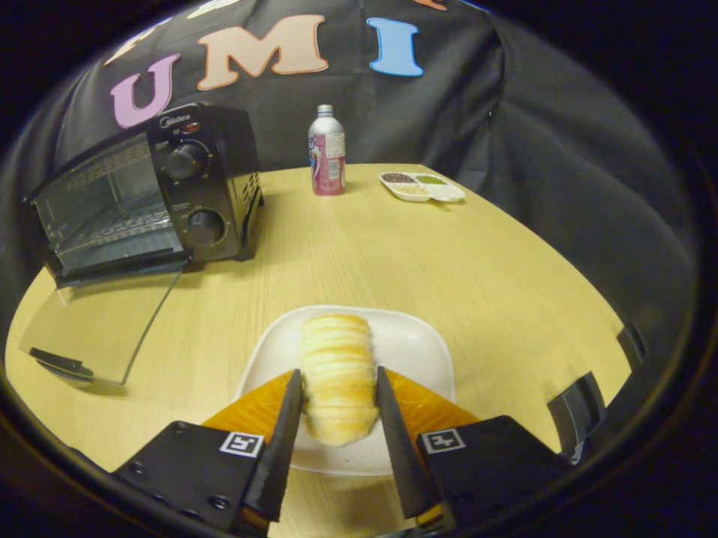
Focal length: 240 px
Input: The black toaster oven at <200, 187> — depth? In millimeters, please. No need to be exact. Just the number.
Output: 179
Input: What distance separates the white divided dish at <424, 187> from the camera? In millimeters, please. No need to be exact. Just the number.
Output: 457
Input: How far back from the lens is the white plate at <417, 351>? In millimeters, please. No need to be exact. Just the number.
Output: 175
